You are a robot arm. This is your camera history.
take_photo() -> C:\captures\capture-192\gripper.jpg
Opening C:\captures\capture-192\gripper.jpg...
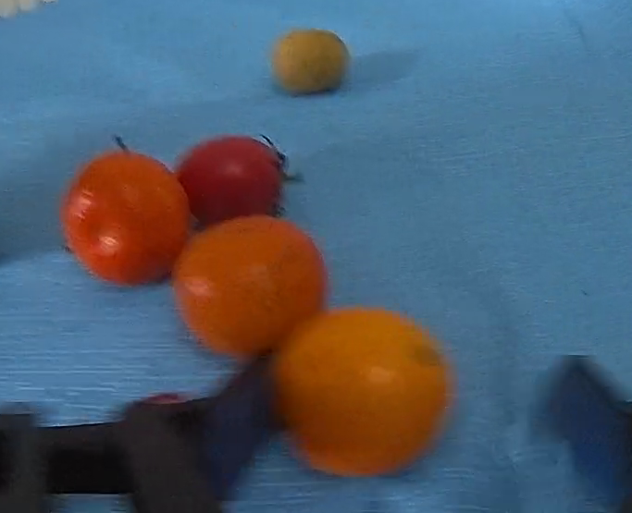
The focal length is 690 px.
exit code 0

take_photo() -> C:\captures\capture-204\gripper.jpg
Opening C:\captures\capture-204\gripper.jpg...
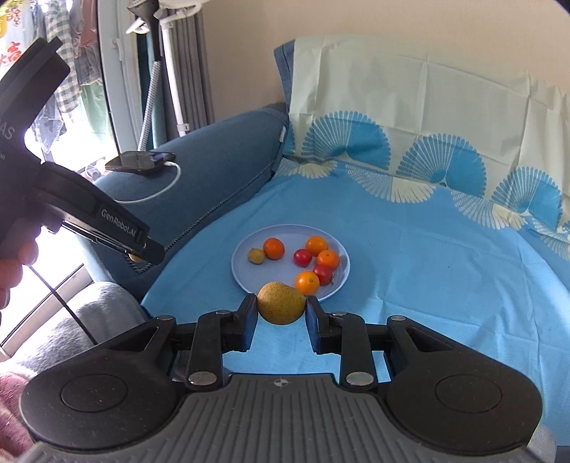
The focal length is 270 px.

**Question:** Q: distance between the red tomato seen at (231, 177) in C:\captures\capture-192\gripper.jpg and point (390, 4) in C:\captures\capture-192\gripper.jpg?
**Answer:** 6.1 inches

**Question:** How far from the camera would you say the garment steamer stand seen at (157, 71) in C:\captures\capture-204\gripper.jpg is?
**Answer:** 26.6 inches

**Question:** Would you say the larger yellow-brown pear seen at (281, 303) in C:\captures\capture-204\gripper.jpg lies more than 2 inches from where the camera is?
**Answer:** Yes

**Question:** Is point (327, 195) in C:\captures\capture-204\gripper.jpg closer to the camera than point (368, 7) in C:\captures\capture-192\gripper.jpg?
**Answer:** No

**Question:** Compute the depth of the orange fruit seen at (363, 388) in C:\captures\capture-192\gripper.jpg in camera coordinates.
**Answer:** 4.9 inches

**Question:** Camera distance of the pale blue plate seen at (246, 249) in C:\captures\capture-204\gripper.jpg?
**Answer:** 18.4 inches

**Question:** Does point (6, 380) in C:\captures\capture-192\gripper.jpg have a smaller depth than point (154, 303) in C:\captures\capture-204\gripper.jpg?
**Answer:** Yes

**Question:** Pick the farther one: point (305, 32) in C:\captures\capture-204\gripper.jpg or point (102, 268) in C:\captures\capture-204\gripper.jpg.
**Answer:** Point (305, 32) in C:\captures\capture-204\gripper.jpg

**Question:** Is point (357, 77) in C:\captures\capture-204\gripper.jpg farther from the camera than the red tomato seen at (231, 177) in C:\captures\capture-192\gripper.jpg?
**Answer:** Yes

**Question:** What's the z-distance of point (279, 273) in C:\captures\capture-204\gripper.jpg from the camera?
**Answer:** 17.2 inches

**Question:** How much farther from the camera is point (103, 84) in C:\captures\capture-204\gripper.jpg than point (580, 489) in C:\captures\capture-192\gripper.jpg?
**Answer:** 26.1 inches

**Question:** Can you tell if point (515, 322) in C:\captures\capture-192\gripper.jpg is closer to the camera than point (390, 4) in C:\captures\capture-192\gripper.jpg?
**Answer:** Yes

